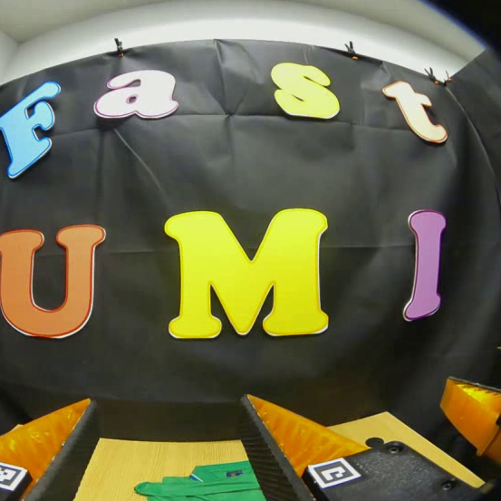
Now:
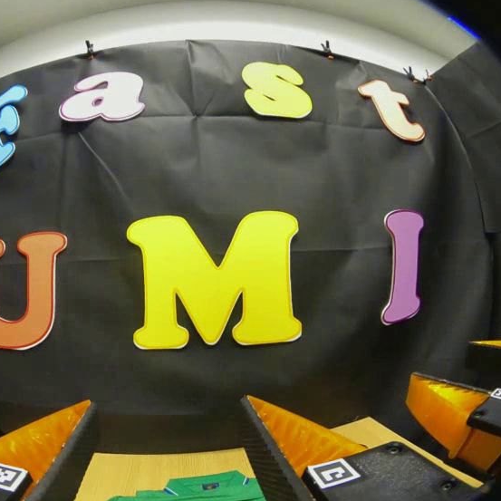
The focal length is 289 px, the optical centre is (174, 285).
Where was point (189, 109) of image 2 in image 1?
[222, 108]
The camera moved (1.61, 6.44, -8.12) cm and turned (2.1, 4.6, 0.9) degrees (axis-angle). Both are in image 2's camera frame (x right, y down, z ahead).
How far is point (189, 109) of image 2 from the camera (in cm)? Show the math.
Same point in image 1: (222, 108)
Lens distortion: too large to triangulate
Depth by eye ≈ 56.9 cm
